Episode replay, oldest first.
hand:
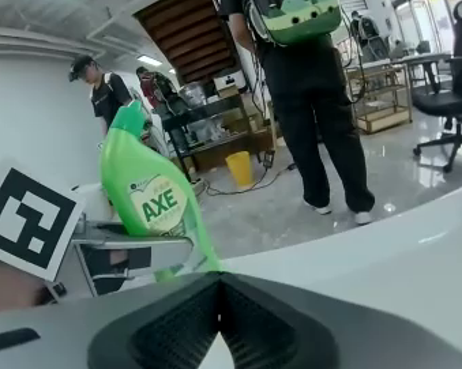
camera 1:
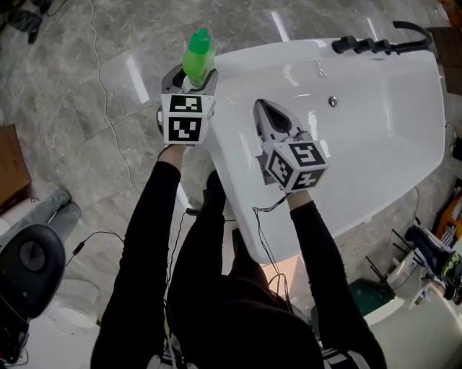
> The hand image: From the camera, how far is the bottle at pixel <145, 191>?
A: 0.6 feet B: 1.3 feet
A
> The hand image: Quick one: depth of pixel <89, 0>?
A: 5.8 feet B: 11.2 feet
A
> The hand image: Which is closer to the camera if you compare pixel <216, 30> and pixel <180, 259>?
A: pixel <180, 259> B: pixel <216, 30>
A
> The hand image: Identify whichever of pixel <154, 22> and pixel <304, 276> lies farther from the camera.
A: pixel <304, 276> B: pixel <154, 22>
B
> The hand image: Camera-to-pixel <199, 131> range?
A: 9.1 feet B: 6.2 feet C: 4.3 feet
A
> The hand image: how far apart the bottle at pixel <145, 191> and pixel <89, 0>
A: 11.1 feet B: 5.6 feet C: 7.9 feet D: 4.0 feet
A
